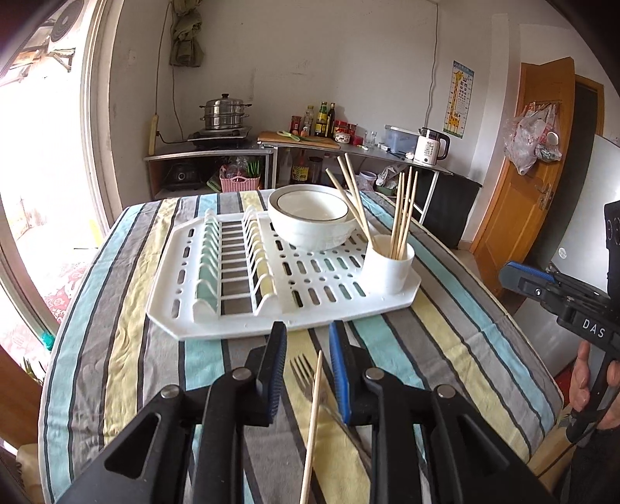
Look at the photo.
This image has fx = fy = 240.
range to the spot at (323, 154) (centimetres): 149
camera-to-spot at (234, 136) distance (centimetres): 106
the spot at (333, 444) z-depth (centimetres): 17
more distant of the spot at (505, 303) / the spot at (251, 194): spot at (505, 303)
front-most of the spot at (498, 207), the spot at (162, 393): spot at (162, 393)
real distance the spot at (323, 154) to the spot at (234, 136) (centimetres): 66
